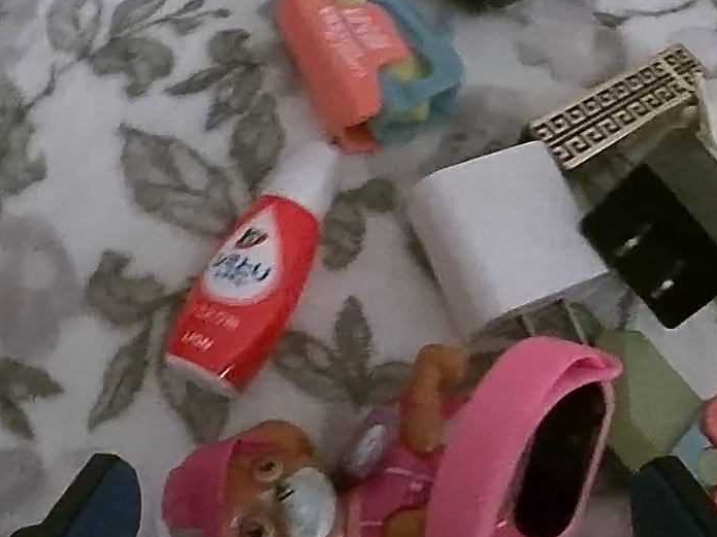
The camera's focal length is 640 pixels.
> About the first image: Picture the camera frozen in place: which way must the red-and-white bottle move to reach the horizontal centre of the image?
right
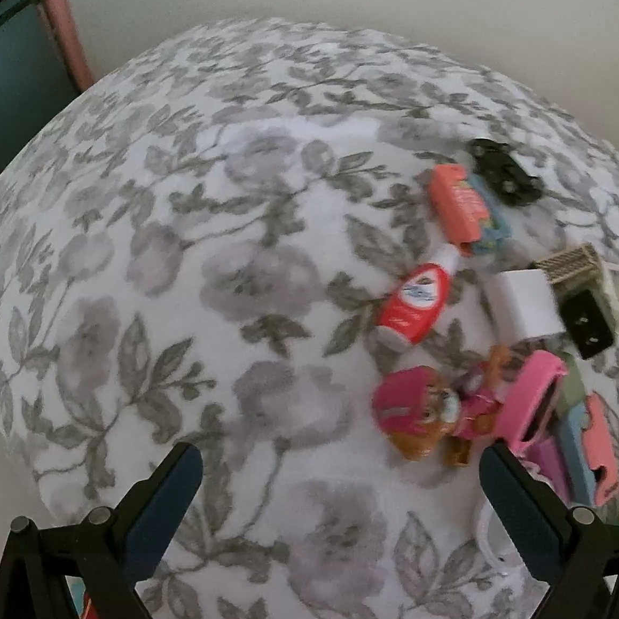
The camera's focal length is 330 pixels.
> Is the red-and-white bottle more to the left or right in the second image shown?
right
